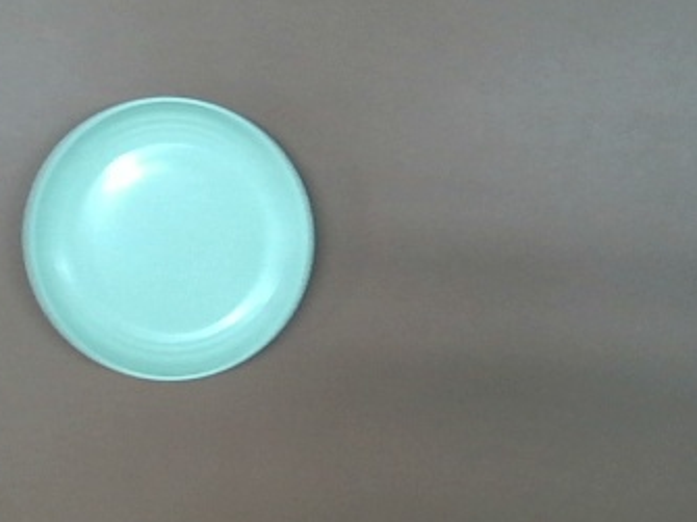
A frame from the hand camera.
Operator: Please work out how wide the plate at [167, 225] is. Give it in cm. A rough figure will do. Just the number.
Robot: 20
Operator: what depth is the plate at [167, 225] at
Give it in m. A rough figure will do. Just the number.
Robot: 0.58
